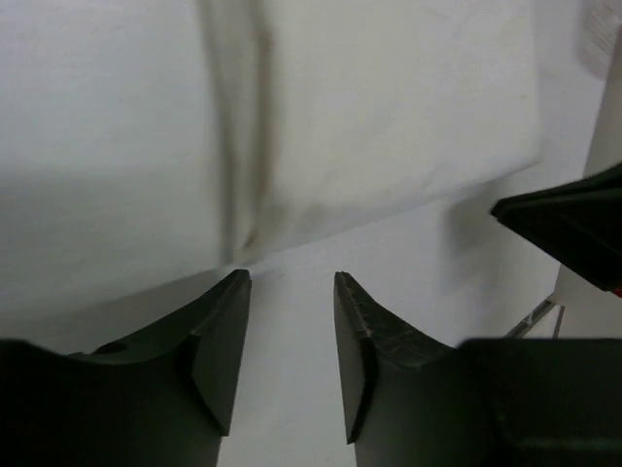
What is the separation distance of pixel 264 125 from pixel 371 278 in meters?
0.131

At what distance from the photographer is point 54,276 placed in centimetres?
11.5

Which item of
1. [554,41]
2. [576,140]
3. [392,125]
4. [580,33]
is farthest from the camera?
[576,140]

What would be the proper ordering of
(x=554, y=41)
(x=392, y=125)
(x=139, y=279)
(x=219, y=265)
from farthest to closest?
(x=554, y=41)
(x=392, y=125)
(x=219, y=265)
(x=139, y=279)

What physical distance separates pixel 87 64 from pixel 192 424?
0.100 m

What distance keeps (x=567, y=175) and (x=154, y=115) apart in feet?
1.854

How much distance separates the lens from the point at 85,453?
46mm

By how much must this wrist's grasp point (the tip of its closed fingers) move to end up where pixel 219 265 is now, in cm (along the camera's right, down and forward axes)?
(-2.9, -0.5, 0.7)

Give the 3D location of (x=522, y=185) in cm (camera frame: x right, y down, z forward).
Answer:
(22.8, -5.4, 39.5)

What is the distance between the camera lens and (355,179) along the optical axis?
174 mm

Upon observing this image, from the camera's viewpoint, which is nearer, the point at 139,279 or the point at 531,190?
the point at 139,279

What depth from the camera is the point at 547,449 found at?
2.9 centimetres

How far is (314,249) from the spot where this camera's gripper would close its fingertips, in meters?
0.047

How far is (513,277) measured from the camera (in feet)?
1.493

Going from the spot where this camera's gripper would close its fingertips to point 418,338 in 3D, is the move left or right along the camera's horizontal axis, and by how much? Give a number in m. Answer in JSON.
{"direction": "right", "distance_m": 0.030}

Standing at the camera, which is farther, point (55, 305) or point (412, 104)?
point (412, 104)

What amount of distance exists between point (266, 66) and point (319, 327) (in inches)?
5.42

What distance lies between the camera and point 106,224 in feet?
0.400

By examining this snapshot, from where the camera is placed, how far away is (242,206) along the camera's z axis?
0.512 feet

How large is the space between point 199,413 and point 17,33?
104mm

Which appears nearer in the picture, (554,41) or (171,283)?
(171,283)

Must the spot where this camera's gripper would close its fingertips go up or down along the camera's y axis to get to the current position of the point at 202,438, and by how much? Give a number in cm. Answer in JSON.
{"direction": "down", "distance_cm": 2.8}

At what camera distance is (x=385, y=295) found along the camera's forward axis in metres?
0.255

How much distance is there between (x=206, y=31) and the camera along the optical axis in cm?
12.8

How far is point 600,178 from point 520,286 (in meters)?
0.258

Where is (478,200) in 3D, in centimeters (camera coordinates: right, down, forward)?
(14.9, -3.1, 32.4)

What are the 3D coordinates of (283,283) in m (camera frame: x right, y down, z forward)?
(-0.010, 0.022, 0.185)
